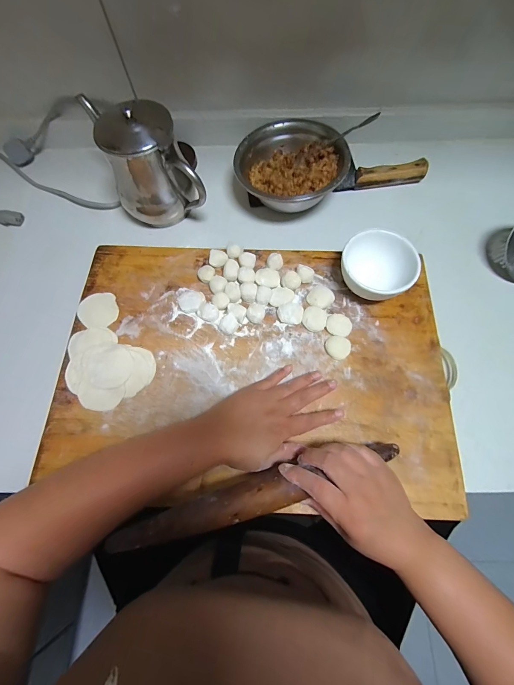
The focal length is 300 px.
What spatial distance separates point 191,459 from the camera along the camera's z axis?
12.02 inches

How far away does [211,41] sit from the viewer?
50.4 cm

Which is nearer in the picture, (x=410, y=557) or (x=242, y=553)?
(x=410, y=557)

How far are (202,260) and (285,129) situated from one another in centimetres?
26.1

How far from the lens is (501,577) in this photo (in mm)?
1268

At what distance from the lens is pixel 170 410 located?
0.382 metres

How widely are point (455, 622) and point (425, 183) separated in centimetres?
60.1

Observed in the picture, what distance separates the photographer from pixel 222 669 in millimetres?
205

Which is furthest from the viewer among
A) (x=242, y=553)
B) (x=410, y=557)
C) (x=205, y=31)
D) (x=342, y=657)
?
(x=205, y=31)

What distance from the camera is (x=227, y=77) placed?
1.800 ft

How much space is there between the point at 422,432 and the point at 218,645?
294 mm

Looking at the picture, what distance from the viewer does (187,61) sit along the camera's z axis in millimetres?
509

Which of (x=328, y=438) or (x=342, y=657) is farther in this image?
(x=328, y=438)

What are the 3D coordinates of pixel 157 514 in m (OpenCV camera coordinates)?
(-0.098, 0.169, 0.299)

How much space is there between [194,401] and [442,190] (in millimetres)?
539

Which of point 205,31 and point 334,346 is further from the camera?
point 205,31

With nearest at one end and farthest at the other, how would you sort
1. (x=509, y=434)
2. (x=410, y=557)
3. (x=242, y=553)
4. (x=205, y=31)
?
(x=410, y=557), (x=242, y=553), (x=509, y=434), (x=205, y=31)

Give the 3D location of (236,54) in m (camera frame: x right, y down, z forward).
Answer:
(-0.035, -0.504, 0.532)

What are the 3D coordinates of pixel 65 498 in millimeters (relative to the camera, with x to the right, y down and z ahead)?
(-165, 135, 263)

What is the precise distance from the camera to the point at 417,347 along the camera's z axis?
0.407 metres

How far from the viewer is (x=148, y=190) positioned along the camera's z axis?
44.8 centimetres

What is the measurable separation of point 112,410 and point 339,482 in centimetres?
27.9

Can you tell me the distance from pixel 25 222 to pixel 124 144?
0.847ft
